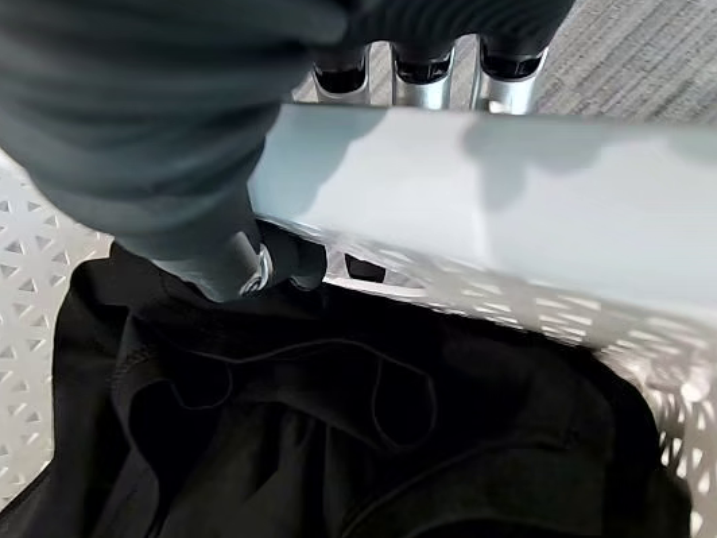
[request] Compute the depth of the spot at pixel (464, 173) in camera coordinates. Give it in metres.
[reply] About 0.062 metres from the camera.
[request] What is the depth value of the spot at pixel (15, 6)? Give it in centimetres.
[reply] The camera is 3.5 centimetres from the spot at pixel (15, 6).
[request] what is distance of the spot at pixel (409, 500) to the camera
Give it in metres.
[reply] Roughly 0.123 metres from the viewpoint.
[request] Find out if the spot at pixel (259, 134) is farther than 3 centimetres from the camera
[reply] yes
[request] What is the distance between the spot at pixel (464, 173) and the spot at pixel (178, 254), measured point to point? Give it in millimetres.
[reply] Just about 50 millimetres.
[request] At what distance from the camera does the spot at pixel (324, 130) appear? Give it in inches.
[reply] It's roughly 2.8 inches from the lens.
